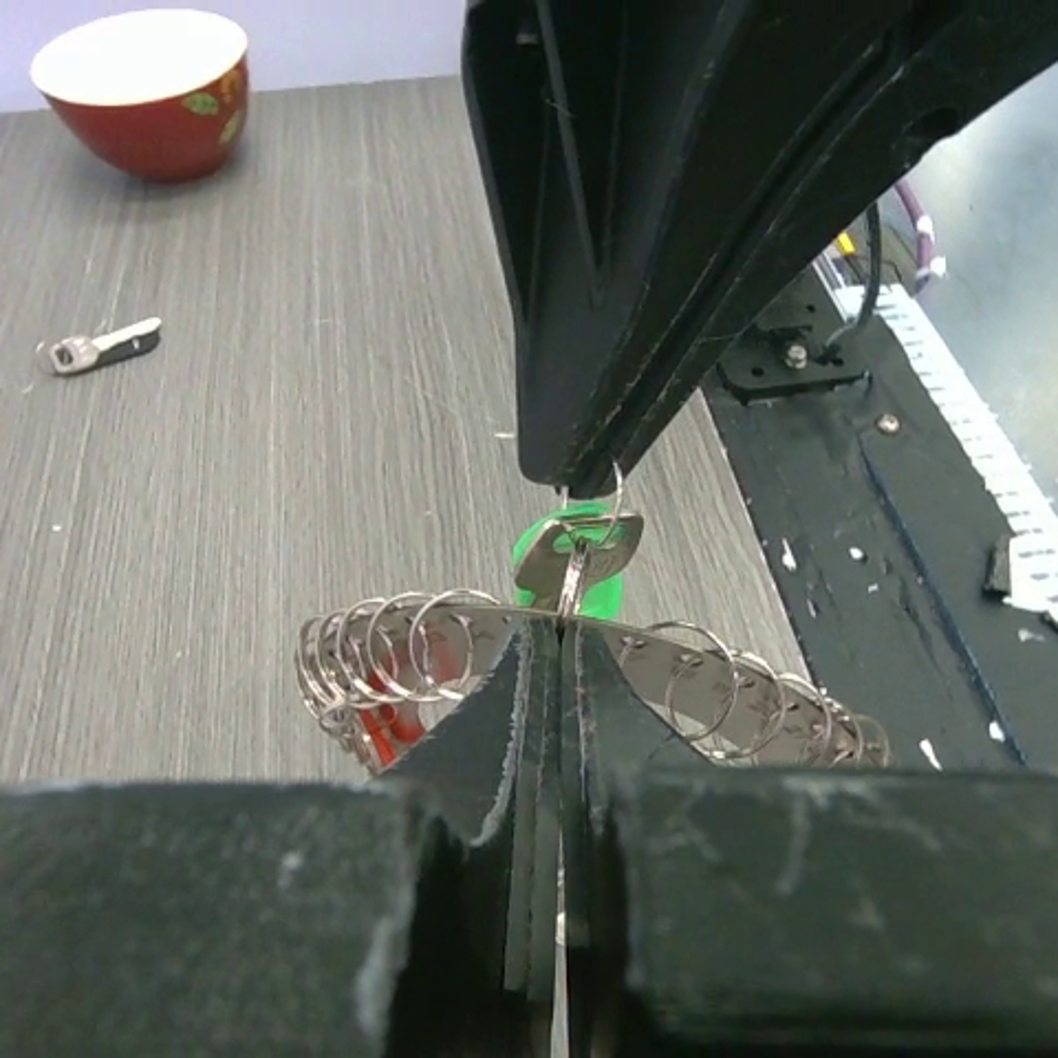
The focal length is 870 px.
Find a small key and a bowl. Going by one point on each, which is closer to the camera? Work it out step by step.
Small key: at (78, 353), depth ≈ 41.8 cm
Bowl: at (157, 131), depth ≈ 46.8 cm
Compare the depths: 41.8 < 46.8
Closer: small key
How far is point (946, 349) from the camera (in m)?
0.43
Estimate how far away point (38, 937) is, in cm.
3.0
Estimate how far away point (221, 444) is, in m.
0.39
